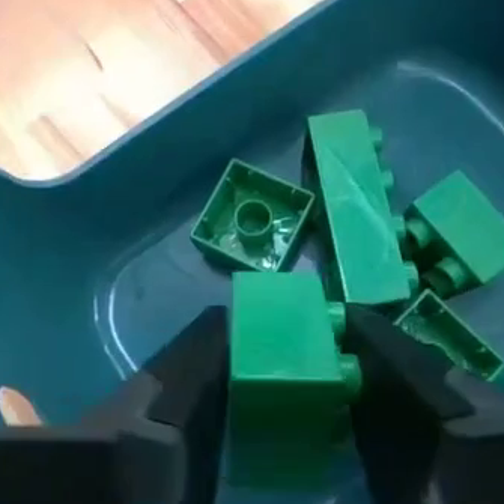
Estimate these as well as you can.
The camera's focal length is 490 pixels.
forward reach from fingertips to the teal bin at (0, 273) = 2.3 centimeters
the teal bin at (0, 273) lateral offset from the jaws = left: 7.2 centimeters
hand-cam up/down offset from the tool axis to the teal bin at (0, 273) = up: 0.3 centimeters
